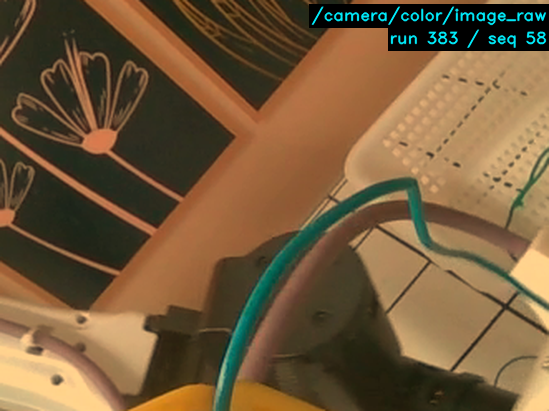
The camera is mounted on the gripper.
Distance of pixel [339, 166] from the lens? 873 mm
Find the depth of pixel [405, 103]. 650 mm
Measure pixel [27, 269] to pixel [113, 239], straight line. 112 mm
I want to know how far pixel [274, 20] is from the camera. 817 mm
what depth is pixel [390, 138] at 658 mm
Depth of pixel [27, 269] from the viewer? 788 mm
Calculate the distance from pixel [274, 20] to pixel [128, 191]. 282 mm
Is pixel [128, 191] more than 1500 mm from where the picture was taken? No
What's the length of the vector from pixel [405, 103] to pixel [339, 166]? 232 mm
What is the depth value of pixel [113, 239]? 820 mm
